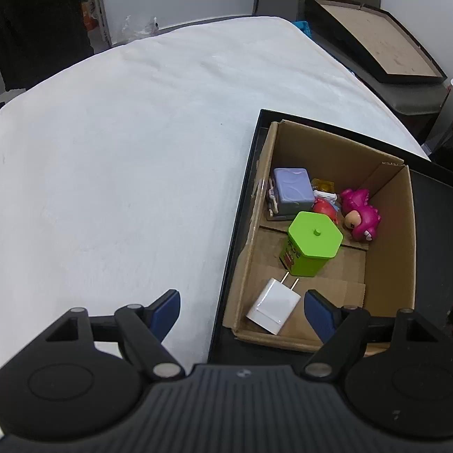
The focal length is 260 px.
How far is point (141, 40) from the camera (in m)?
0.426
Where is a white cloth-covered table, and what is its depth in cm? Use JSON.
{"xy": [106, 174], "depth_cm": 29.9}
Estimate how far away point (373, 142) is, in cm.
31.9
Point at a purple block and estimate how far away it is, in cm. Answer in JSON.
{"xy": [293, 188], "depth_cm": 25.1}
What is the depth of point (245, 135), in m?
0.340
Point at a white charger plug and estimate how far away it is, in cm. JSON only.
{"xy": [274, 307], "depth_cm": 23.4}
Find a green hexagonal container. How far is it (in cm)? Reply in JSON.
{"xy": [310, 247], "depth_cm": 22.6}
